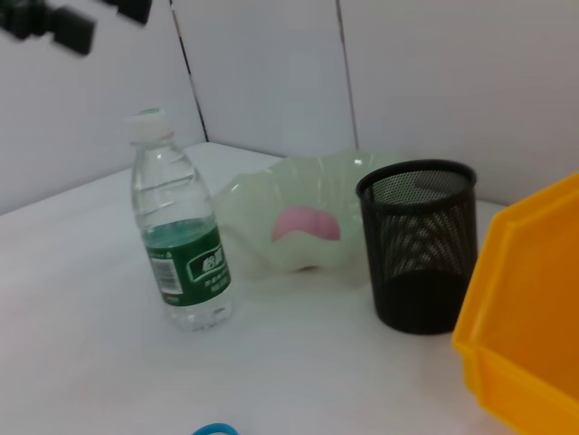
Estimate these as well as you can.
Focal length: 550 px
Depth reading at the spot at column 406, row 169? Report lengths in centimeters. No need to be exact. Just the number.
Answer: 42
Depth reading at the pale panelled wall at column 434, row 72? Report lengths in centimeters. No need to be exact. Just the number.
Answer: 56
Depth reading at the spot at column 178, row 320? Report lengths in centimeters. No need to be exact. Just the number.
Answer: 45
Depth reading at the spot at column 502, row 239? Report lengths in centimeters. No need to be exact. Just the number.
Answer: 28
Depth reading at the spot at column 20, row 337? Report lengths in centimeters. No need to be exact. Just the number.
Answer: 49
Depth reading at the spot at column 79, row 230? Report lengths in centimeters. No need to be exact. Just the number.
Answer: 71
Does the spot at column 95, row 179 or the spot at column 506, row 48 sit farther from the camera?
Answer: spot at column 95, row 179
